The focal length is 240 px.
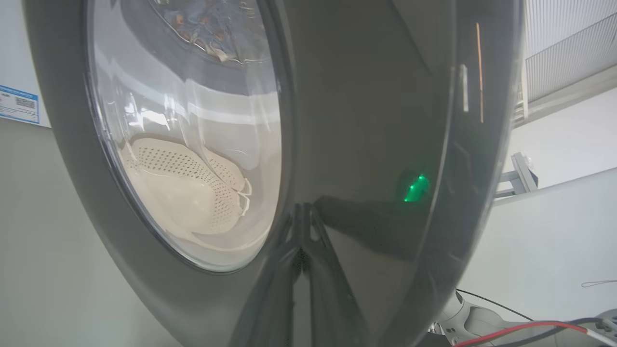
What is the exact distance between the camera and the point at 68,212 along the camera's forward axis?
461 mm

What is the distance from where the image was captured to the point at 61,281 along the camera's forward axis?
413mm

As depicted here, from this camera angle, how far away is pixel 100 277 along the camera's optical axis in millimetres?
459

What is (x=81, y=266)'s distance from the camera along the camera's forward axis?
1.451 ft

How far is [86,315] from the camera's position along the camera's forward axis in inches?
16.52

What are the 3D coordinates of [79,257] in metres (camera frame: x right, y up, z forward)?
(-0.458, -0.177, 0.446)

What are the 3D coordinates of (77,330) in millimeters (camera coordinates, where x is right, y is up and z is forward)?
(-426, -298, 400)

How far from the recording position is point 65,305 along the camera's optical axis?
404 millimetres

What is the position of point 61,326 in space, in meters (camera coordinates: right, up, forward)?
(-0.444, -0.283, 0.387)

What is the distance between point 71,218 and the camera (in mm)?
463

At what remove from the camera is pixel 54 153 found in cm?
47.9

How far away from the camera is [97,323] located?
427mm
